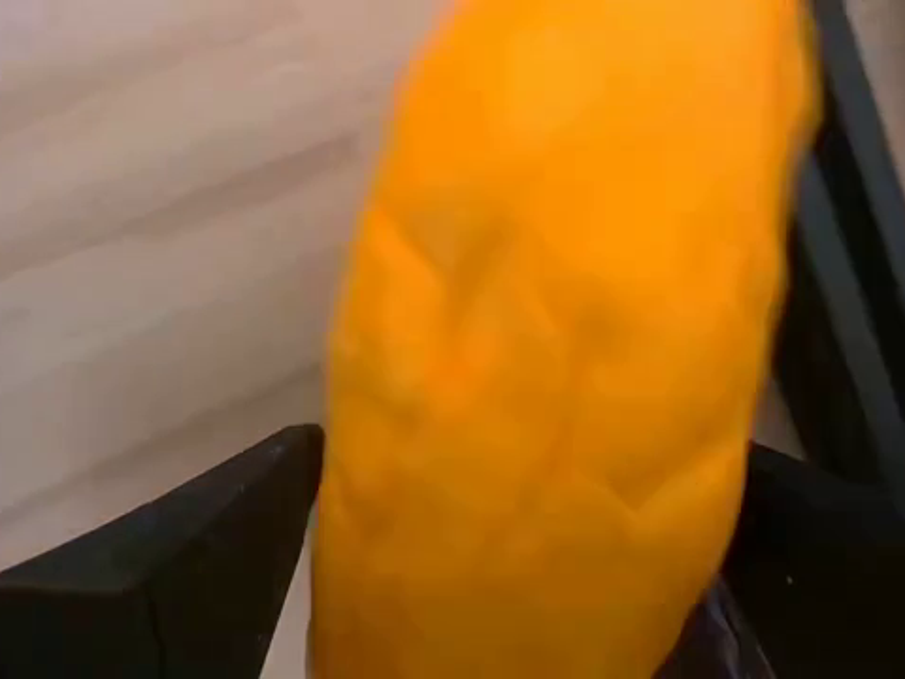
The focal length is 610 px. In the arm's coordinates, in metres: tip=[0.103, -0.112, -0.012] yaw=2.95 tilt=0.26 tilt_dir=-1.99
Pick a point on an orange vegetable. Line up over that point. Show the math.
Orange vegetable: pixel (559, 340)
Where the gripper would land: (508, 448)
Gap right in the picture ~ -0.001 m
Gap up in the picture ~ 0.023 m
Picture right, in the arm's axes = (cos(yaw), sin(yaw)) = (cos(2.95), sin(2.95)) = (-0.982, 0.190)
Picture up, in the arm's axes = (-sin(yaw), cos(yaw)) = (-0.190, -0.982)
Move = gap right * picture right + gap up * picture up = -0.001 * (-0.982, 0.190) + 0.023 * (-0.190, -0.982) = (-0.003, -0.023) m
Target = tip + move = (0.103, -0.112) + (-0.003, -0.023) = (0.100, -0.135) m
Length of the move = sqrt((-0.003)**2 + (-0.023)**2) = 0.023 m
Lined up before moving (within 0.02 m)? 0.023 >= 0.02, so no
